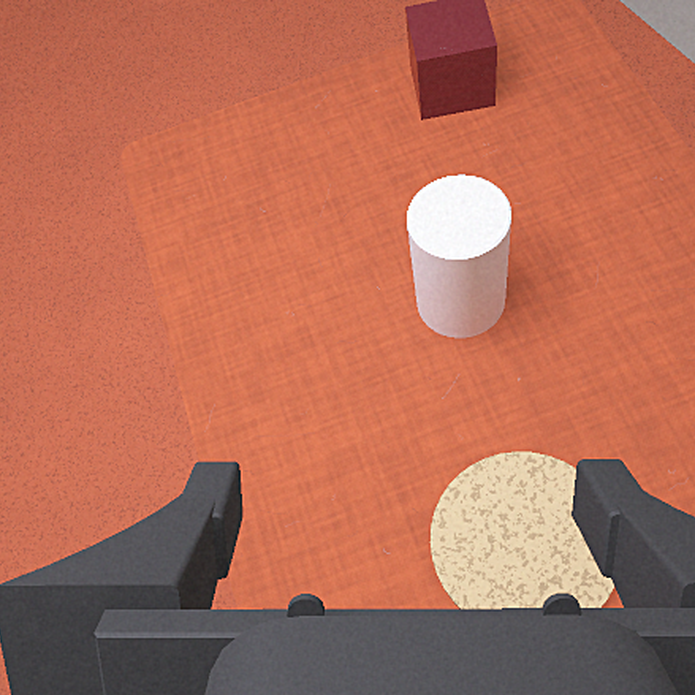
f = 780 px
- How far is the block from where the fingertips are?
- 38.5 centimeters
- How far does the cylinder sit to either side of the jaws?
- Right by 3.9 centimeters
- Is the coaster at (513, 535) to the gripper's left or to its right?
- Right
- Distance of the surface at (451, 463) from the gripper fingertips?
- 25.8 centimeters
- Need the vertical delta between the gripper's pointing axis and the coaster in end-effector coordinates.
- Down by 13.2 centimeters
- If I'm the end effector, what's the offset to the surface at (505, 130) from my fingertips?
- Right by 8.7 centimeters, up by 5.0 centimeters, forward by 38.7 centimeters
